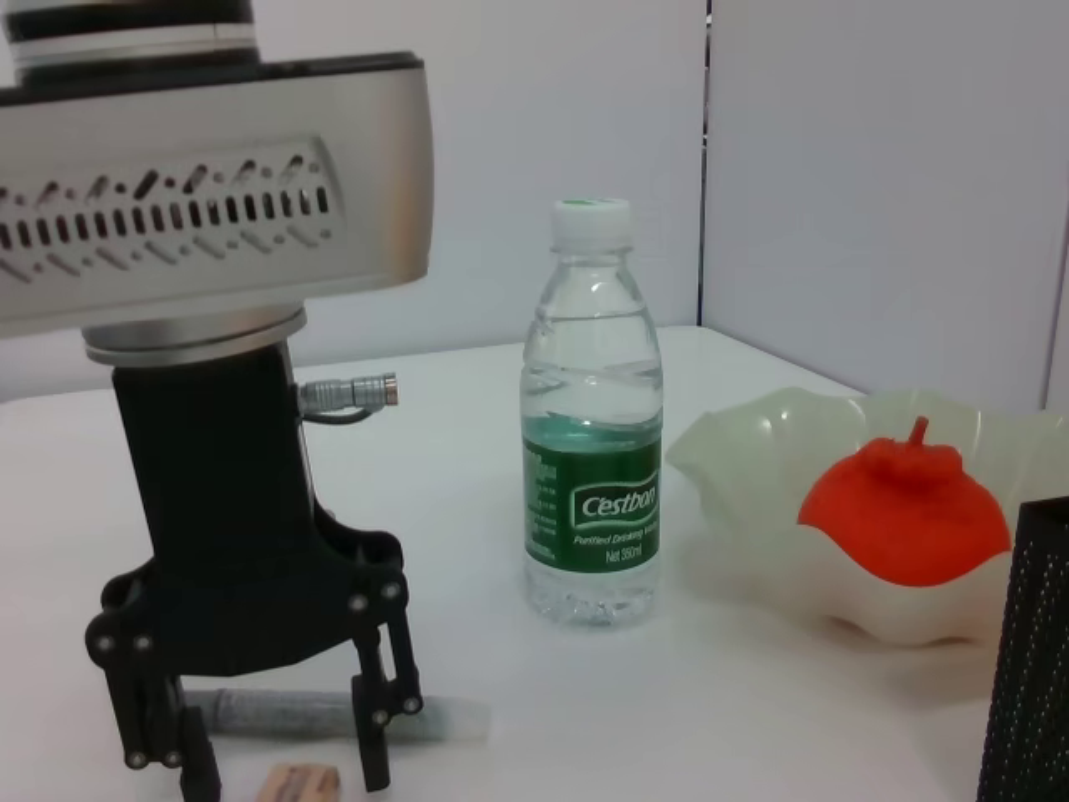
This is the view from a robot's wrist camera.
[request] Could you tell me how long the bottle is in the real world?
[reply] Roughly 6.9 inches at its longest.
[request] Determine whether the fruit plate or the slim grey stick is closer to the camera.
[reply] the slim grey stick
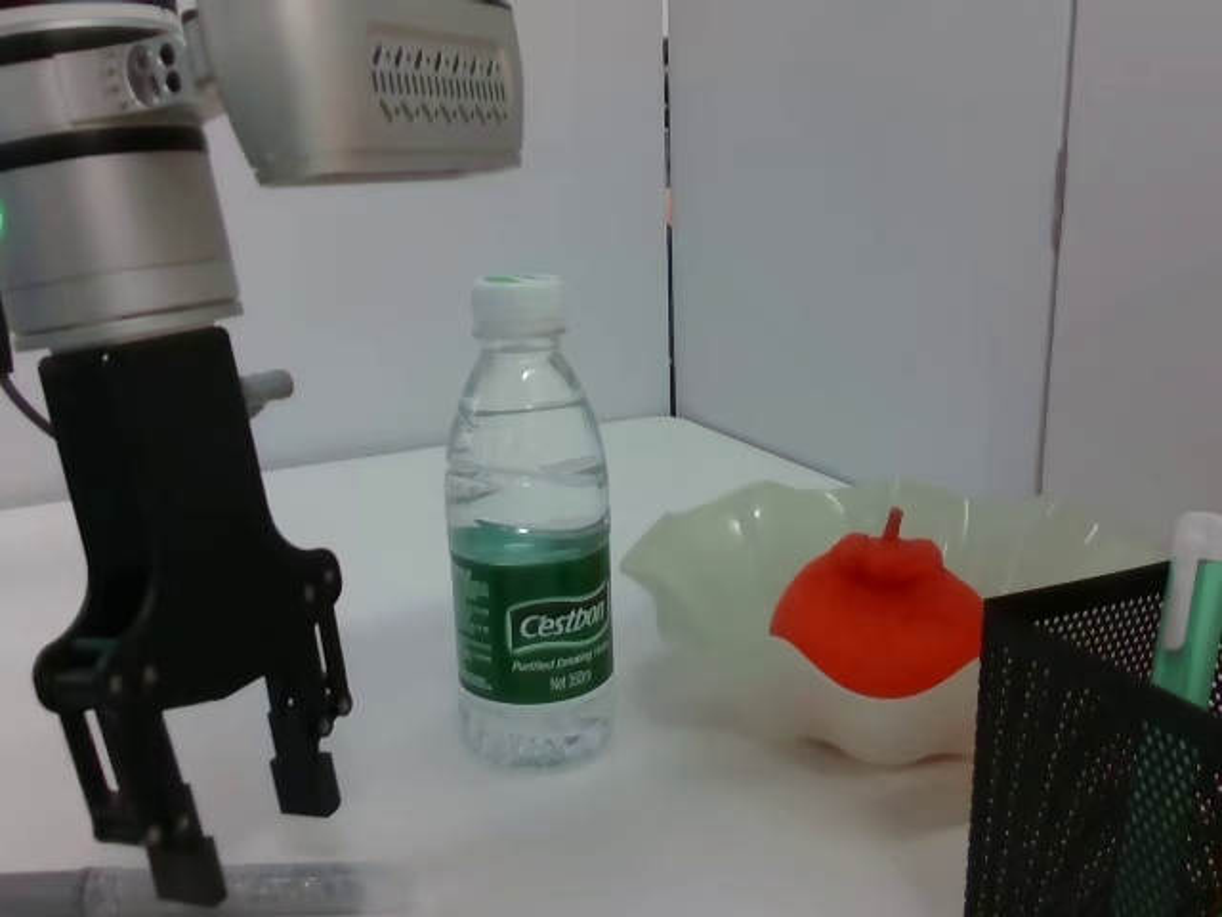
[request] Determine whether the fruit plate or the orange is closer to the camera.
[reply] the orange
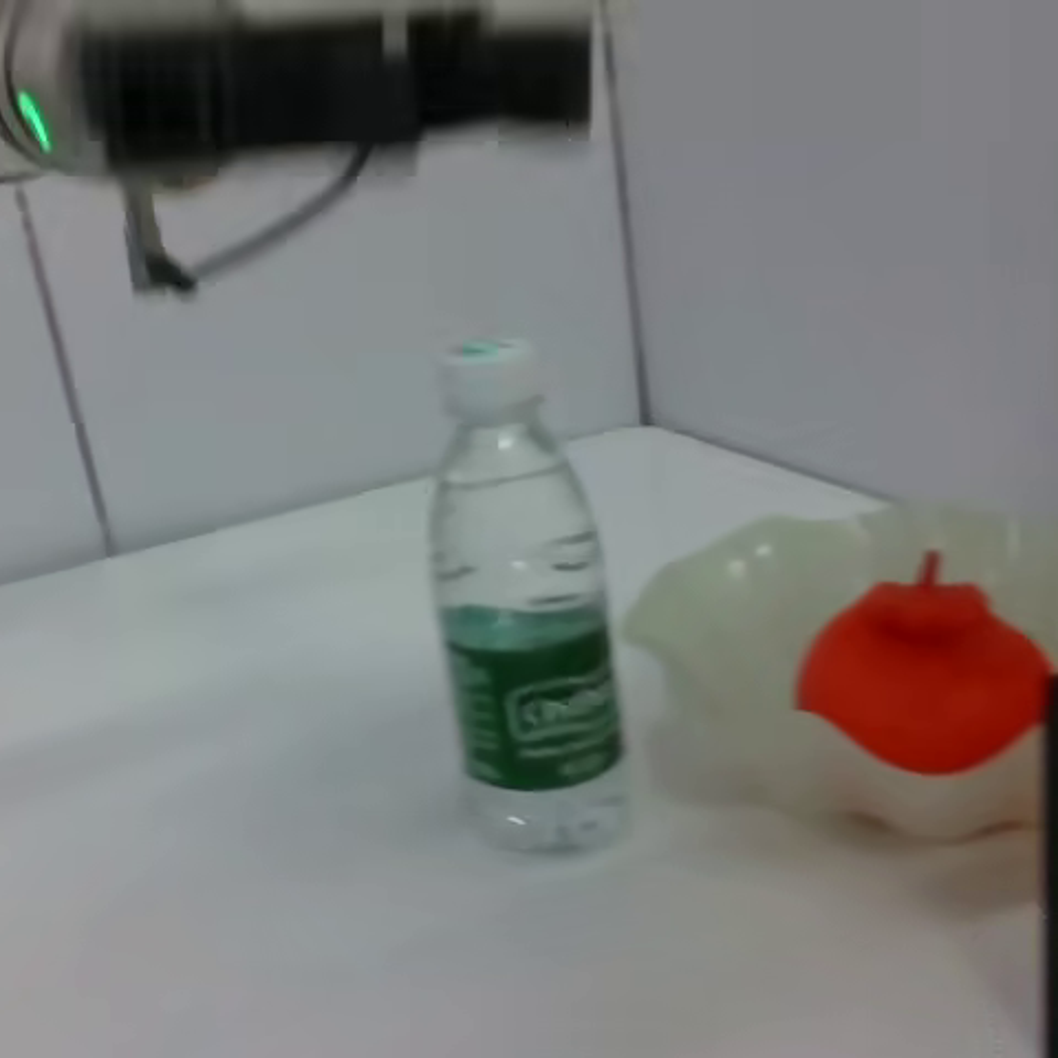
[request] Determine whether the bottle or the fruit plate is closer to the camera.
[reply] the bottle
